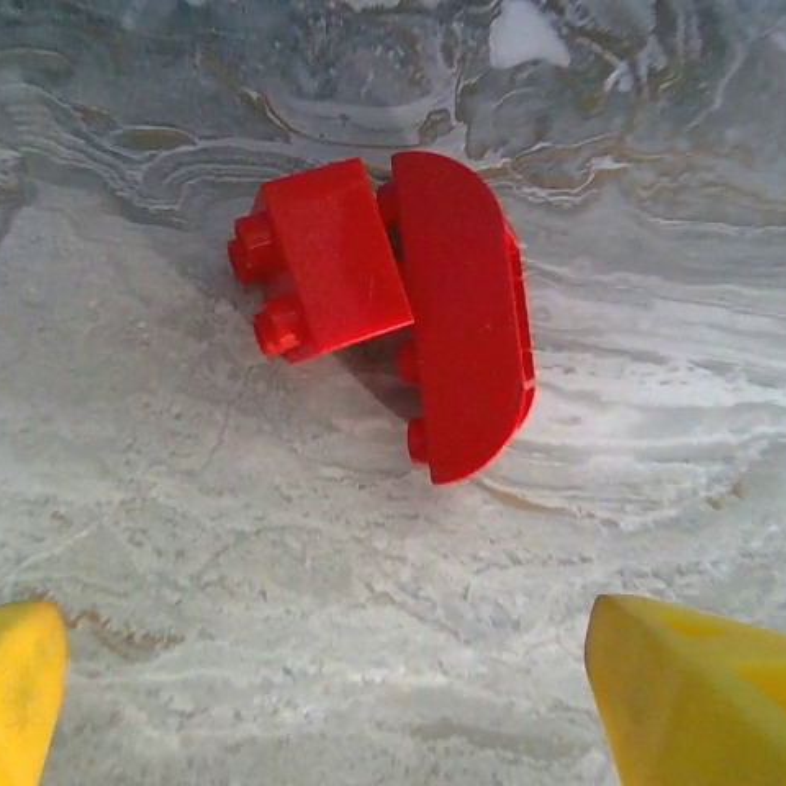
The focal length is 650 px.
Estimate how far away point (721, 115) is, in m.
0.17
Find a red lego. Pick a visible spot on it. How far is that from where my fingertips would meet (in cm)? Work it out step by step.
Where the fingertips would meet: at (323, 635), depth ≈ 9.3 cm
Red lego: at (351, 262), depth ≈ 11.3 cm
Forward = object depth − fingertip depth = 11.3 − 9.3 = 2.0 cm
Right of the fingertips ≈ 0.5 cm
Down from the fingertips ≈ -5.8 cm
Total distance = √(forward² + right² + down²) = √(2.0² + 0.5² + (-5.8)²) = 6.2 cm
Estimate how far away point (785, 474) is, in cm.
17.0
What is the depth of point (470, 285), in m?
0.12
